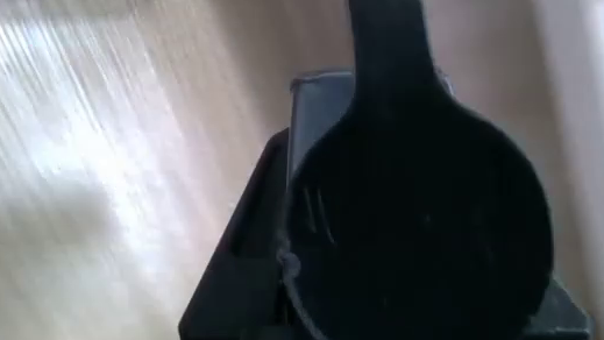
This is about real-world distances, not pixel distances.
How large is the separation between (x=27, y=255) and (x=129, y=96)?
11.3 centimetres

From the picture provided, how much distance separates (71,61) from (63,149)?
0.055 meters

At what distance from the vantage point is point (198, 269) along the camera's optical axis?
29.2 cm

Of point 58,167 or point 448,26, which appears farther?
point 448,26

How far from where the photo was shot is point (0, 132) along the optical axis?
0.213m

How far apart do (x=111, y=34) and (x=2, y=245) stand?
0.142 meters

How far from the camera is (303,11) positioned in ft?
1.298

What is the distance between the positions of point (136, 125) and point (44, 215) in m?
0.078

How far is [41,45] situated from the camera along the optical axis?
0.746ft

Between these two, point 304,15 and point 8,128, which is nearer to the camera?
point 8,128

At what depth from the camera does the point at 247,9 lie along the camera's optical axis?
1.120ft

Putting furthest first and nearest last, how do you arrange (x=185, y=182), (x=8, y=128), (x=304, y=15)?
(x=304, y=15), (x=185, y=182), (x=8, y=128)

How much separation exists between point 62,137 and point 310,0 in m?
0.282

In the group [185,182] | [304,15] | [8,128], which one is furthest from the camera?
[304,15]

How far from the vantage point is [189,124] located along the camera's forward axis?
0.294 meters

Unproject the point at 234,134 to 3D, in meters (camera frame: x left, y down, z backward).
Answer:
(0.056, -0.030, -0.323)

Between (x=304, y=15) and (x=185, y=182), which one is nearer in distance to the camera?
(x=185, y=182)

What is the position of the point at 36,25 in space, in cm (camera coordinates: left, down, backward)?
(15.4, -8.5, -22.6)

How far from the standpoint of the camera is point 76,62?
240mm

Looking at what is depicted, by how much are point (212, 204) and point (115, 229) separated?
2.87 inches

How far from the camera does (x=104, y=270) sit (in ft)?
0.807

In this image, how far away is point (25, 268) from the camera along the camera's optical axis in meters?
0.218

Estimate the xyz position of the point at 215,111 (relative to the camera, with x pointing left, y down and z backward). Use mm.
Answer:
(69, -48, -312)
